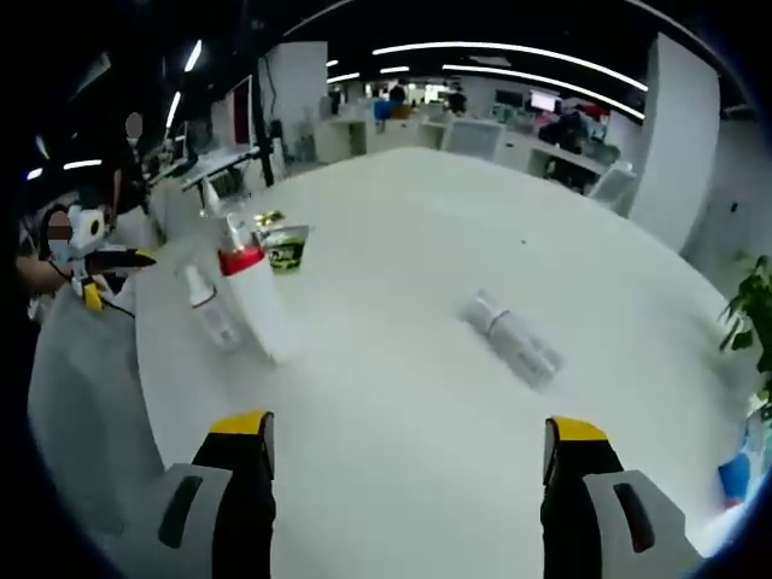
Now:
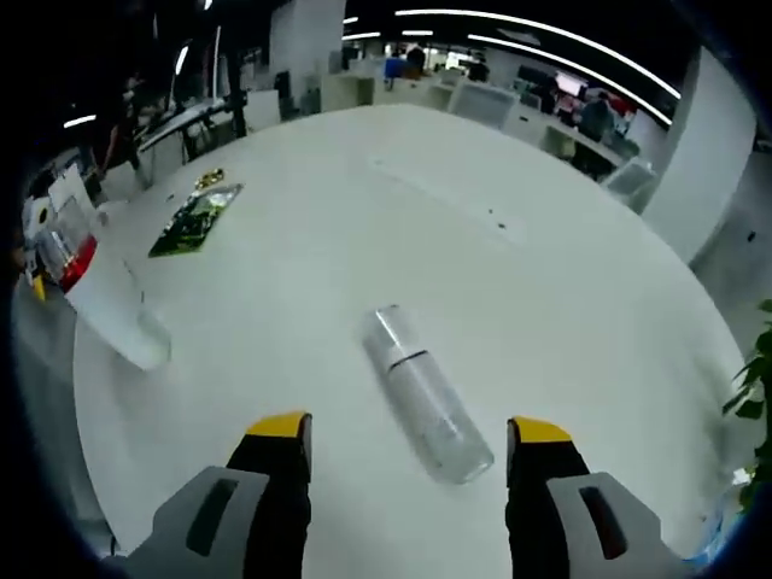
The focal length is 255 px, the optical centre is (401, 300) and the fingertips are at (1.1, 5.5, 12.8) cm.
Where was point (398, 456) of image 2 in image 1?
[507, 377]
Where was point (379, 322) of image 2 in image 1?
[478, 302]
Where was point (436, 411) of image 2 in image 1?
[524, 339]
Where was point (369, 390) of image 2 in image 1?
[478, 345]
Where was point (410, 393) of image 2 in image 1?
[507, 334]
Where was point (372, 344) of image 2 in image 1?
[473, 318]
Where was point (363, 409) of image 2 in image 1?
[478, 356]
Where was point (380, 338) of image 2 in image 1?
[480, 312]
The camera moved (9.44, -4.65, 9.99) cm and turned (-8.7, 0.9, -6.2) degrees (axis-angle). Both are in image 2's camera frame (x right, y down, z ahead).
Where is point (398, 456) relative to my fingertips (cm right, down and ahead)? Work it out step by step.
In image 1: (507, 377)
Lens distortion: too large to triangulate
Estimated depth ≈ 13.9 cm
Right of the camera ≈ -0.2 cm
Down from the camera ≈ 9.9 cm
From the fingertips = (right, down, depth) − fingertips = (-0.2, 9.9, 13.9) − (1.1, 5.5, 12.8) = (-1.3, 4.4, 1.1) cm
Would closing now pinch that exact spot? no
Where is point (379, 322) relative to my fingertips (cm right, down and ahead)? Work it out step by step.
In image 1: (478, 302)
Lens distortion: small
Corrected for the turn = (478, 302) rotated by (8.7, -0.9, 6.2) degrees = (476, 271)
Disparity in x = 476 − 379 = 97 px
Pixels from centre = 476 − 401 = 75 px
Depth = (focal length × move right − pixels from centre × move ahead) ÷ disparity = (255 × 9.44 − 75 × 9.99) ÷ 97 = (2407.2 − 749.25) ÷ 97 = 1657.95 ÷ 97 = 17.1 cm
Right of the camera = (x − centre x) × depth ÷ focal length = (379 − 401) × 17.1 ÷ 255 = -1.5 cm
Down from the camera = (y − centre y) × depth ÷ focal length = (322 − 300) × 17.1 ÷ 255 = 1.5 cm
From the fingertips = (right, down, depth) − fingertips = (-1.5, 1.5, 17.1) − (1.1, 5.5, 12.8) = (-2.6, -4.0, 4.3) cm
Would closing now pinch that exact spot? no
